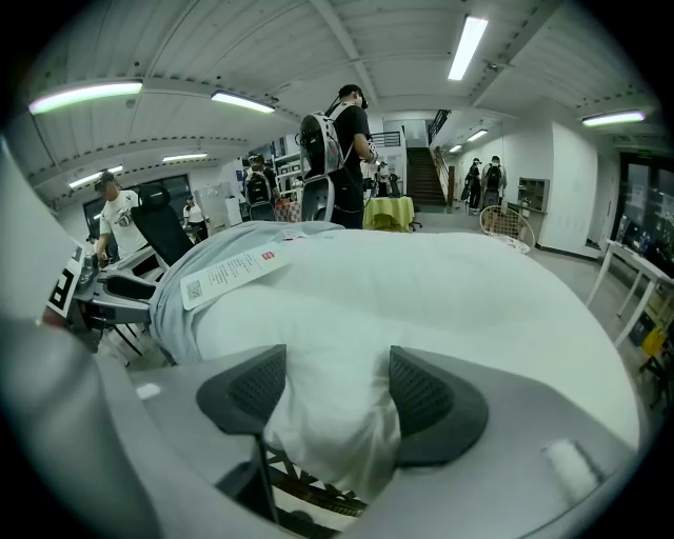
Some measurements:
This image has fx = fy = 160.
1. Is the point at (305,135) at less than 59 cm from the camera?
no
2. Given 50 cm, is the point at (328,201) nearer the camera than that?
no
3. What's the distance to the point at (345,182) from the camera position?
104.5 cm
